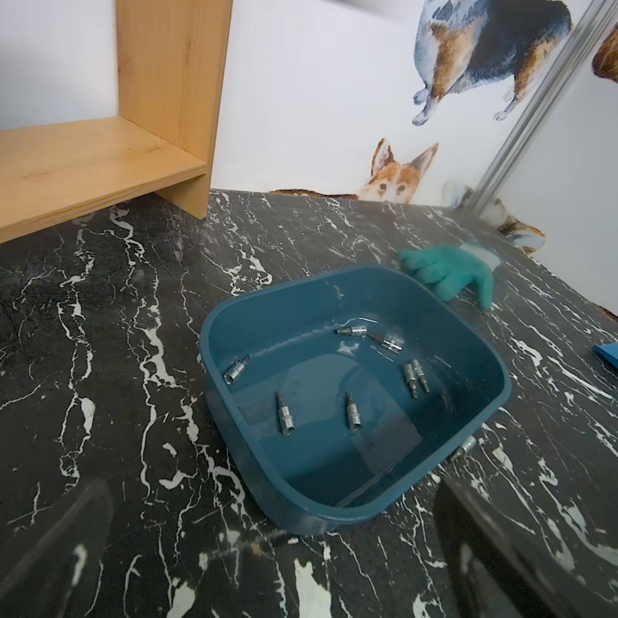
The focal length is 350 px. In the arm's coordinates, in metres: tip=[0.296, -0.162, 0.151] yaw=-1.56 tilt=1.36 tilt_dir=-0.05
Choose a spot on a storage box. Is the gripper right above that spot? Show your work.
Storage box: at (326, 515)
Where the gripper would land: below the picture
Offset right in the picture ≈ 0.048 m
Offset up in the picture ≈ 0.029 m
Picture right, in the arm's axes = (cos(yaw), sin(yaw)) = (cos(-1.56), sin(-1.56)) = (0.011, -1.000)
Picture up, in the arm's axes = (-sin(yaw), cos(yaw)) = (1.000, 0.011)
Move = offset right × picture right + offset up × picture up = 0.048 × (0.011, -1.000) + 0.029 × (1.000, 0.011) = (0.030, -0.048) m
Target = tip + move = (0.296, -0.162) + (0.030, -0.048) = (0.326, -0.210) m
Distance to move = √(0.030² + (-0.048)²) = 0.057 m
Lined up (within 0.02 m)? 0.057 ≥ 0.02, so no
